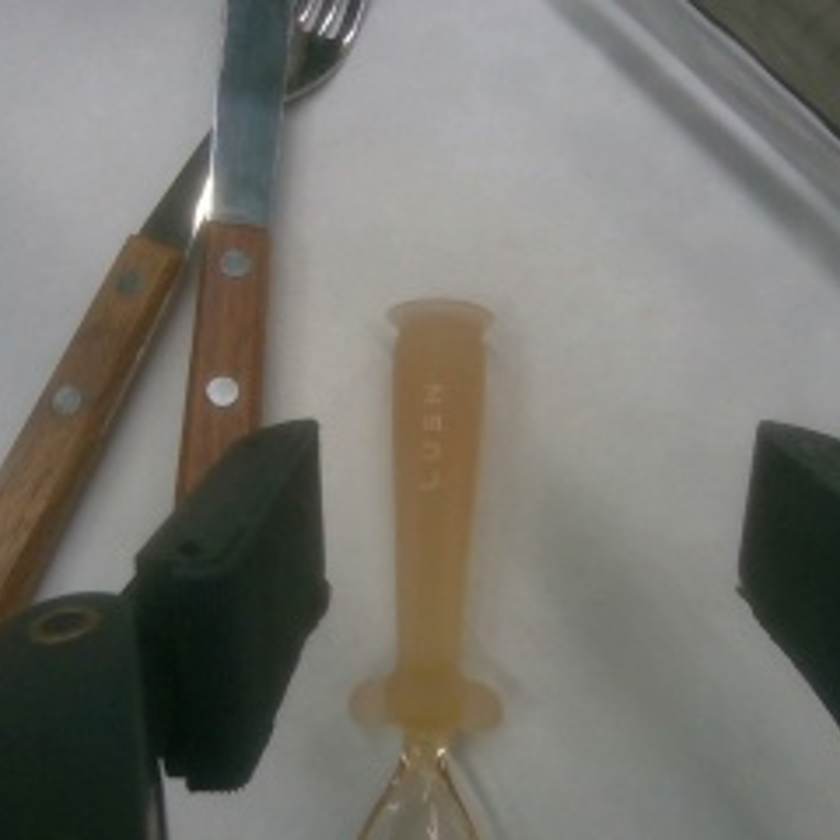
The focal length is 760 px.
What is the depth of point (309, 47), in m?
0.176
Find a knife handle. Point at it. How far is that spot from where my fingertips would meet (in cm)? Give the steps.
Where the fingertips would meet: pixel (524, 464), depth ~ 11.2 cm
Knife handle: pixel (8, 540), depth ~ 14.6 cm
Ahead = object depth - fingertip depth = 14.6 - 11.2 = 3.4 cm
Right of the fingertips ~ -9.7 cm
Down from the fingertips ~ 1.7 cm
Total distance = sqrt(ahead**2 + right**2 + down**2) = sqrt(3.4**2 + (-9.7)**2 + 1.7**2) = 10.4 cm
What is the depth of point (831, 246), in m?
0.159
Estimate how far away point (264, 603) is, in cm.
7.6
